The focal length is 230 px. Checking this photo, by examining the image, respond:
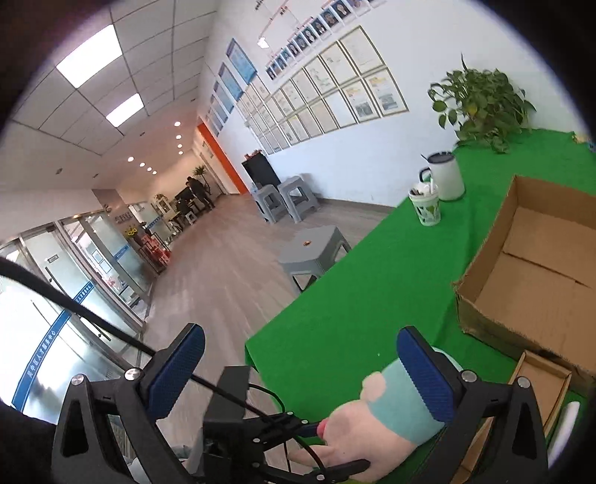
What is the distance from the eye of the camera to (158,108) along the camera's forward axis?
286.0 cm

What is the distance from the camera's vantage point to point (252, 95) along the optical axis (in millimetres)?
2191

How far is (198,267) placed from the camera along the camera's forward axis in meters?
3.460

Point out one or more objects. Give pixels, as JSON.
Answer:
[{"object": "pig", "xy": [387, 416]}]

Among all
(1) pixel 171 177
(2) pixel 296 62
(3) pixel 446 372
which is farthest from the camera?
(1) pixel 171 177

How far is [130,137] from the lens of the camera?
3044 mm

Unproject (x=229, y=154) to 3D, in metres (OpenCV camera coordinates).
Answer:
(-1.593, -2.324, 4.598)

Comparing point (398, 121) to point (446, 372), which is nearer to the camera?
point (446, 372)

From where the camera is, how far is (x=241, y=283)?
230.8cm

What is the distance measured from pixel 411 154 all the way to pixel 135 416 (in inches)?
64.46

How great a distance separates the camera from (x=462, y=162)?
0.582 meters

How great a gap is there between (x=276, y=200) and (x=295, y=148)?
0.915 metres

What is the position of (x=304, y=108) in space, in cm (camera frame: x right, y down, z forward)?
(3.8, -135.6, 176.6)

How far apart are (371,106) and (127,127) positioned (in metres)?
3.956

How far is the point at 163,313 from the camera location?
111.14 inches

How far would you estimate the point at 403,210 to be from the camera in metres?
0.556

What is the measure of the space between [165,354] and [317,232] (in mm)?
1249

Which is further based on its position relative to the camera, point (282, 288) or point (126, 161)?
point (126, 161)
